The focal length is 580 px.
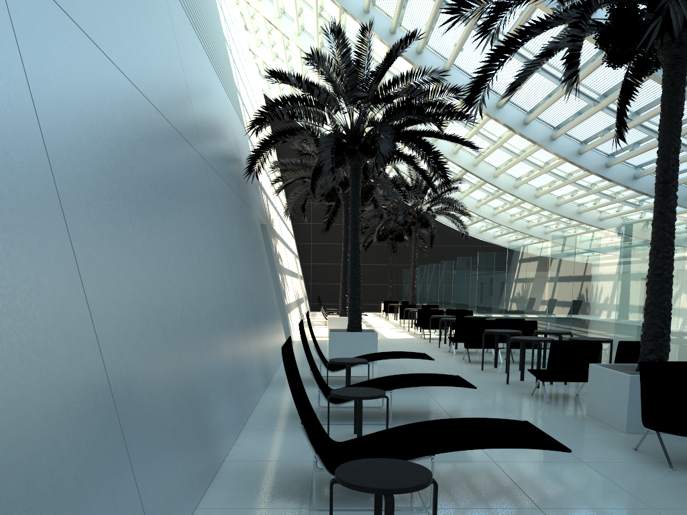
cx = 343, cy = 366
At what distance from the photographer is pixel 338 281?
3671 centimetres

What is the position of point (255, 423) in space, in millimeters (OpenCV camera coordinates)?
(-1008, 653, 6682)

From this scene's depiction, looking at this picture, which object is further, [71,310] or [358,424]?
[358,424]

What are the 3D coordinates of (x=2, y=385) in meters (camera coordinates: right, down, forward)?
(-1.23, 0.07, 2.11)

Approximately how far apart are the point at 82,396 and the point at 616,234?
32.3ft

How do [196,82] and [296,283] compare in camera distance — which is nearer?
[196,82]

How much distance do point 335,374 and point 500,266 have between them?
845 centimetres

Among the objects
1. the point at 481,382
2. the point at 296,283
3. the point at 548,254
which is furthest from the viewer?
the point at 296,283

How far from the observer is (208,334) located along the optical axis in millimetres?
5704

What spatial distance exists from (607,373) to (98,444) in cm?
590

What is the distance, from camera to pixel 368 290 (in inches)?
1450

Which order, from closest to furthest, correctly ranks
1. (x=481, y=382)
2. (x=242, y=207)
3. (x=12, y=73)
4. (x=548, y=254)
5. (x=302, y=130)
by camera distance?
(x=12, y=73) < (x=481, y=382) < (x=242, y=207) < (x=302, y=130) < (x=548, y=254)

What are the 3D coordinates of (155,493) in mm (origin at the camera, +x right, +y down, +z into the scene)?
(-1088, 741, 3395)

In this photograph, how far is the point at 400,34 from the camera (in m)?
17.2

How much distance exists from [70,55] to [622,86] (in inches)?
293

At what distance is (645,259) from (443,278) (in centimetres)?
1421

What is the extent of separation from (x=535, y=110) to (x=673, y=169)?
11468 millimetres

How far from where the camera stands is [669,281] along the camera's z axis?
22.0ft

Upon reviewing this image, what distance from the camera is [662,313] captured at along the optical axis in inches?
265

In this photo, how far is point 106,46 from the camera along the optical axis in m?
4.31

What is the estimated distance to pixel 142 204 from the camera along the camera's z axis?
4.38 meters

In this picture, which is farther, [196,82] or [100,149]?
[196,82]

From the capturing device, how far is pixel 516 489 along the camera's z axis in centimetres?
460
